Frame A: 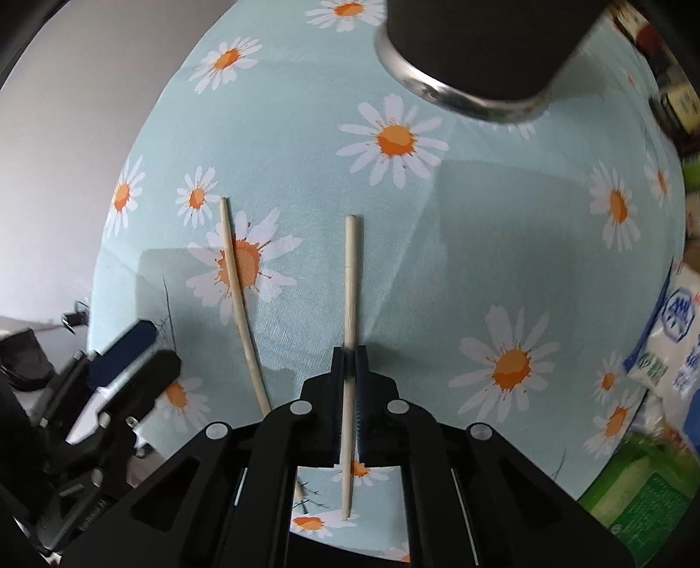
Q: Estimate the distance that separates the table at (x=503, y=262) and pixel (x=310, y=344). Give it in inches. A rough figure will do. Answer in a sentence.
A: From the table at (x=503, y=262) to pixel (x=310, y=344) it is 4 inches.
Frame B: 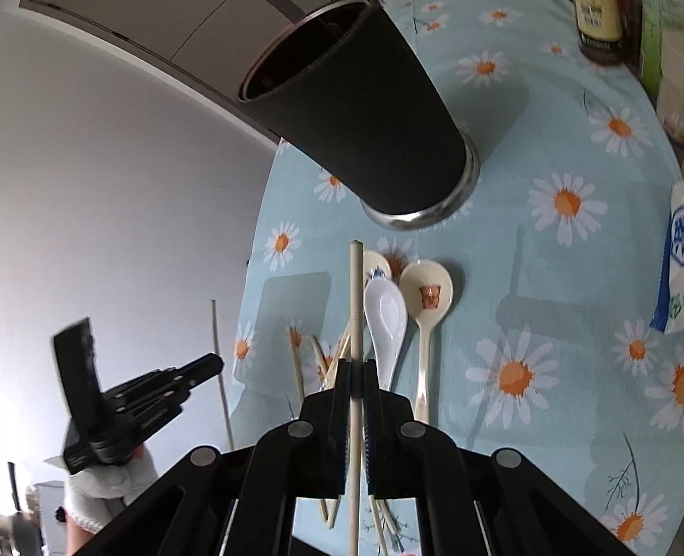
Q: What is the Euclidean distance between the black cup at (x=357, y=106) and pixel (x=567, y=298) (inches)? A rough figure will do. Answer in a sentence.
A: The actual distance between the black cup at (x=357, y=106) and pixel (x=567, y=298) is close to 7 inches.
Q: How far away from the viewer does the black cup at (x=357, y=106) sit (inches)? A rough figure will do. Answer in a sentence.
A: Judging by eye, the black cup at (x=357, y=106) is 6 inches from the camera.
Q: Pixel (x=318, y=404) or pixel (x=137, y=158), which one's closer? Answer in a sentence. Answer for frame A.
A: Between pixel (x=137, y=158) and pixel (x=318, y=404), the one closer to the camera is pixel (x=318, y=404).
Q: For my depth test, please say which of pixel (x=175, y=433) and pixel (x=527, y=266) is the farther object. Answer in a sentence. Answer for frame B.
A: Of pixel (x=175, y=433) and pixel (x=527, y=266), the camera is farther from pixel (x=175, y=433).
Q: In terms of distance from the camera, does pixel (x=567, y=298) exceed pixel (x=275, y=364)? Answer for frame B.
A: no
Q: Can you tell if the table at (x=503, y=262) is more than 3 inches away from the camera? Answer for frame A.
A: yes
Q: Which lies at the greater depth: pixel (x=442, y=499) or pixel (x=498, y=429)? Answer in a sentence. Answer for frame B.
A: Of pixel (x=442, y=499) and pixel (x=498, y=429), the one sitting further away is pixel (x=498, y=429).
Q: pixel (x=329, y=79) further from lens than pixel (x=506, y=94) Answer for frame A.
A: yes
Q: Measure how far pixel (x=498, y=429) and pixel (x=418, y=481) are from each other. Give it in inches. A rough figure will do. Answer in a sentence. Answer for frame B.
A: The distance separating pixel (x=498, y=429) and pixel (x=418, y=481) is roughly 6 inches.
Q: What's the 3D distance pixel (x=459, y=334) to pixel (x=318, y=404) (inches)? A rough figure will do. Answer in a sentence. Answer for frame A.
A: The vector from pixel (x=459, y=334) to pixel (x=318, y=404) has a length of 3 inches.
